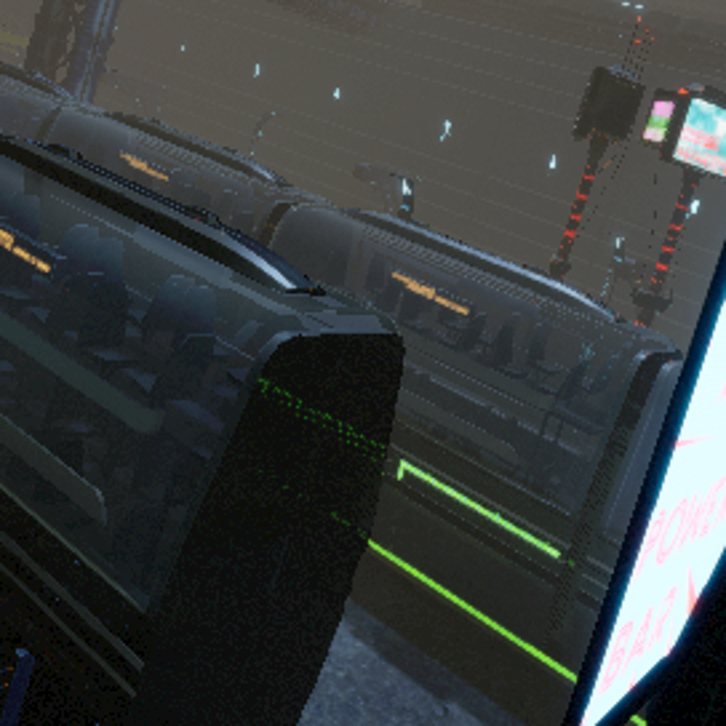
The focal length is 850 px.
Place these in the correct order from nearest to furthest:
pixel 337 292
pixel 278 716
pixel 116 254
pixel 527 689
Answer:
pixel 278 716 → pixel 116 254 → pixel 527 689 → pixel 337 292

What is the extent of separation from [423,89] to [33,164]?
1070 inches

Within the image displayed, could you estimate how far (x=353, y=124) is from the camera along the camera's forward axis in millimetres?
39045

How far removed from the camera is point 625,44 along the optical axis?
3046cm

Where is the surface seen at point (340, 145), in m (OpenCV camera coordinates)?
(-0.97, -10.20, 39.60)

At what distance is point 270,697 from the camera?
10.2 metres

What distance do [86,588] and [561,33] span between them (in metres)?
29.8

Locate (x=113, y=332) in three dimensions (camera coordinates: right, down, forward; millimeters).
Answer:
(-2638, -420, 10155)

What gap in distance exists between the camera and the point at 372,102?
3829cm

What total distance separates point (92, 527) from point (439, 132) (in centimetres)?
2829

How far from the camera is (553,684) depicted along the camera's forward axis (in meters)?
14.6

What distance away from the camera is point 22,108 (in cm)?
3127

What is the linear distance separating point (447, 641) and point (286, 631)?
6.06 m

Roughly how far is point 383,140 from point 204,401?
96.1 feet

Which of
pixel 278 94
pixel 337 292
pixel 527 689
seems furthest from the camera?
pixel 278 94

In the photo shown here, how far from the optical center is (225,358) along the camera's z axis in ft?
35.7

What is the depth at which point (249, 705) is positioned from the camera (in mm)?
9926

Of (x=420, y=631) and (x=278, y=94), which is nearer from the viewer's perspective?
(x=420, y=631)

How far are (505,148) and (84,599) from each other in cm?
2830

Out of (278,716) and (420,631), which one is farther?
(420,631)

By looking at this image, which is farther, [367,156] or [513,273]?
[367,156]

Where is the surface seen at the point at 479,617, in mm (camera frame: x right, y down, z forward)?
(2148, 4365, 15727)

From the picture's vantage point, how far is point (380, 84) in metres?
37.7
